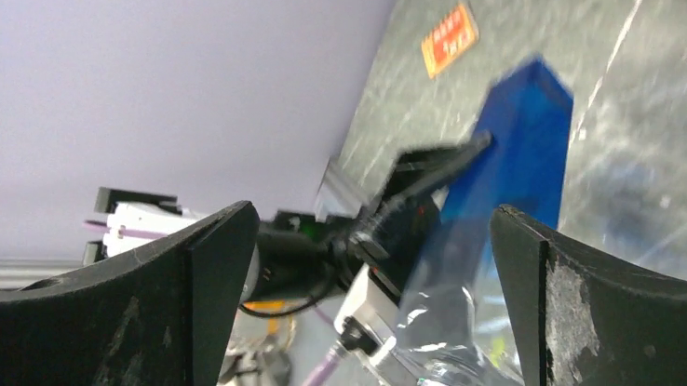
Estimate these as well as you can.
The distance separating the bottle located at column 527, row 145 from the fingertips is 17.7 centimetres.
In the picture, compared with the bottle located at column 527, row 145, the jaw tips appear lower.
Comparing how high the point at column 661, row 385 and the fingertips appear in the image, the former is lower.
